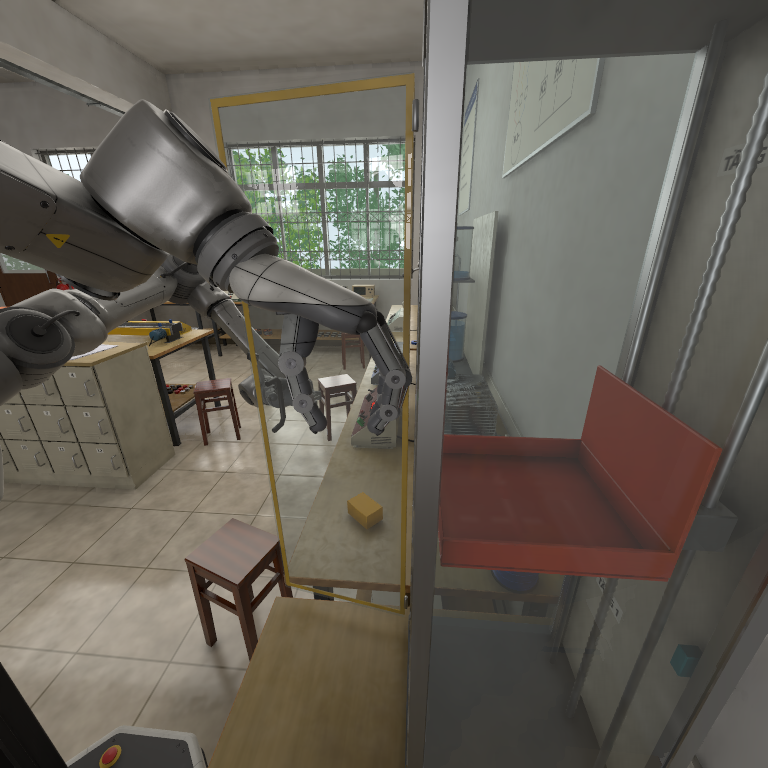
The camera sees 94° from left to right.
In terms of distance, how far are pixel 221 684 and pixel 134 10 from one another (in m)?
5.14

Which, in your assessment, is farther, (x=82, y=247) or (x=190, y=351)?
(x=190, y=351)

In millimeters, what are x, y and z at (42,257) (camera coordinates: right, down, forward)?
(-217, -80, 225)

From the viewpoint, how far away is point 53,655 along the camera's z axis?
4.638 feet

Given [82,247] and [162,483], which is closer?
[82,247]

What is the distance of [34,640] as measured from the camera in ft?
4.82

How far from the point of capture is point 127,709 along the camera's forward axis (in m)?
1.25

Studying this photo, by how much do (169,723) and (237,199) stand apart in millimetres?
1725

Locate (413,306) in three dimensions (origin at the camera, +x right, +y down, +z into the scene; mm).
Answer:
(357, -937, 4285)

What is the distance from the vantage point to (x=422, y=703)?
0.38 m

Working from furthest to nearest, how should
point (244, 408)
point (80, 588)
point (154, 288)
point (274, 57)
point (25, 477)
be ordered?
point (274, 57) → point (244, 408) → point (25, 477) → point (80, 588) → point (154, 288)

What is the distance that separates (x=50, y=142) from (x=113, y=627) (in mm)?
6421

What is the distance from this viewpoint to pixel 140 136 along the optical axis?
228mm

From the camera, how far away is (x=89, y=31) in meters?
3.40

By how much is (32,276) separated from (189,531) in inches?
244.63

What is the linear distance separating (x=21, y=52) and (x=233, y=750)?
4.78 m

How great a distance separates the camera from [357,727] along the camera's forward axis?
22.95 inches

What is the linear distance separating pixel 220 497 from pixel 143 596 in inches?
27.04

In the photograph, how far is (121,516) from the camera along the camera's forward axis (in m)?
2.13

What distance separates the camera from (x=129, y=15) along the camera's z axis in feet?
10.73

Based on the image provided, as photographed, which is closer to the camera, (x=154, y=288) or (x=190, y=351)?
(x=154, y=288)

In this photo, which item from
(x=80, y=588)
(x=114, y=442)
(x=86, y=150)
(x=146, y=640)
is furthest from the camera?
(x=86, y=150)

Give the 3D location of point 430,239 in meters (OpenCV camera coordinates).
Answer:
(0.027, -0.084, 0.205)
